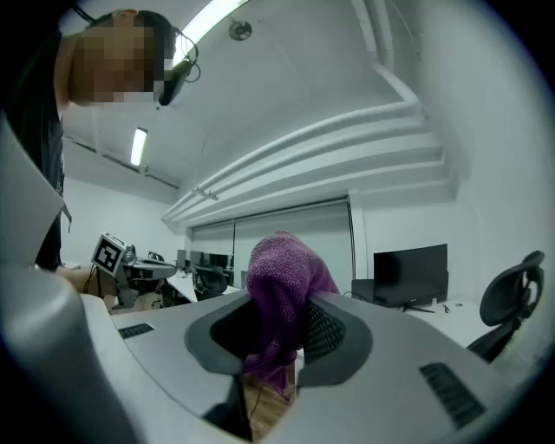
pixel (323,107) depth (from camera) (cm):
129
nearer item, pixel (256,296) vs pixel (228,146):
pixel (256,296)
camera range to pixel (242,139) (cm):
203
